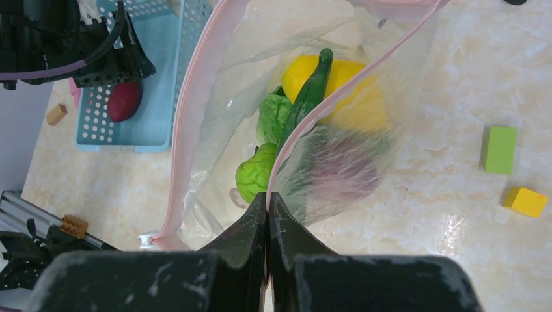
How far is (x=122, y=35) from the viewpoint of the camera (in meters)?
0.417

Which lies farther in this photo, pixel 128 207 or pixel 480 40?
pixel 128 207

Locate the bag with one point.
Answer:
[339, 163]

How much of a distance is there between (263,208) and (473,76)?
367 mm

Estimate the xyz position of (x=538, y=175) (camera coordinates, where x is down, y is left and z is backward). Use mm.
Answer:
(20, -298, -317)

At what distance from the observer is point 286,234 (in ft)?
0.294

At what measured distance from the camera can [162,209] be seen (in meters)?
0.500

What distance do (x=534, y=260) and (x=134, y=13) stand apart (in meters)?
0.733

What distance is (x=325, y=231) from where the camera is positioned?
394mm

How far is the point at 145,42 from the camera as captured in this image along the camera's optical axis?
1.849 ft

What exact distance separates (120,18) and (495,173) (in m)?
0.533

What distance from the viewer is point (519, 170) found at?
32.3 centimetres

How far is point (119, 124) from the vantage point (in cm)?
55.5

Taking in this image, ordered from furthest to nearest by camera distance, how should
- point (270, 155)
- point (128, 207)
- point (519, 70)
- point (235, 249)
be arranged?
point (128, 207) > point (519, 70) > point (270, 155) > point (235, 249)

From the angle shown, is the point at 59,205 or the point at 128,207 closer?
the point at 128,207

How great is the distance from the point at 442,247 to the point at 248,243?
0.345m

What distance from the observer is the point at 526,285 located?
30.9 cm

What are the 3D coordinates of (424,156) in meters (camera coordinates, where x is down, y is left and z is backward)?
(-0.002, -0.192, -0.361)
